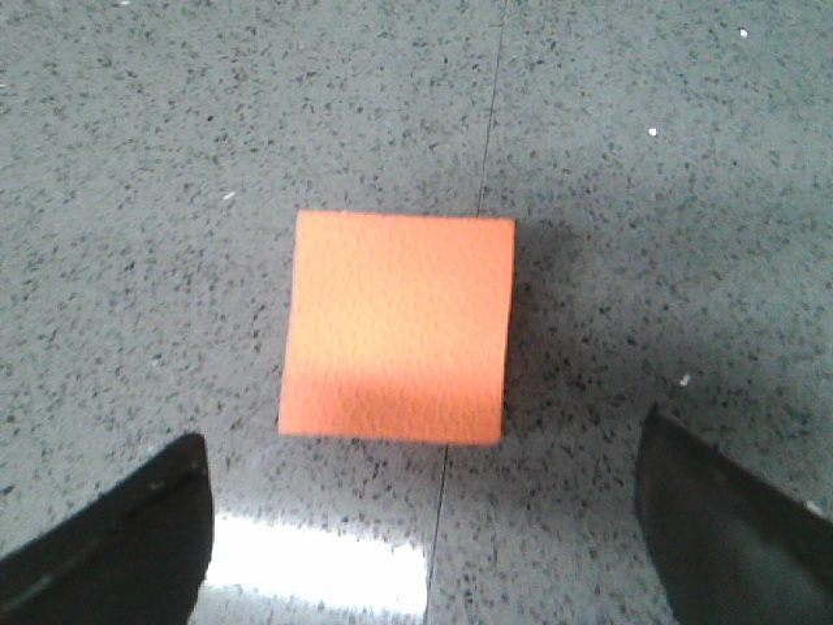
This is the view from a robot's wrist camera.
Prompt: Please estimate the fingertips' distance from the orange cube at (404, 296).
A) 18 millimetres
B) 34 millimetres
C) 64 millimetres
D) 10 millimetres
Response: C

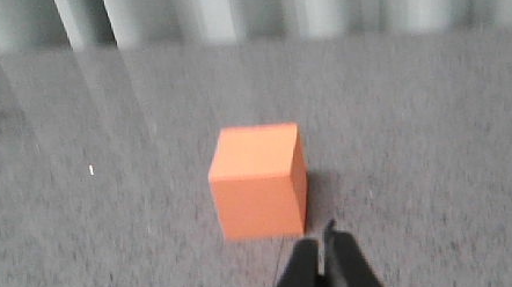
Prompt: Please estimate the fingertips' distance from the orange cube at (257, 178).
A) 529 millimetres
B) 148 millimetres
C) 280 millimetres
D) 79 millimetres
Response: C

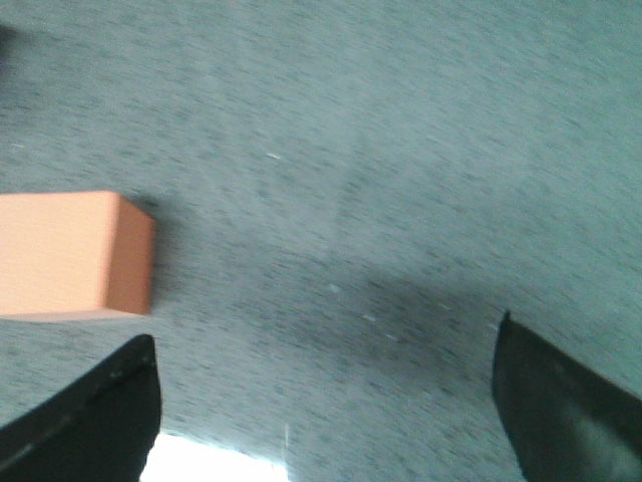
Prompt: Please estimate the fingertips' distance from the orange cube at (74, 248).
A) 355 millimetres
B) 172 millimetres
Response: B

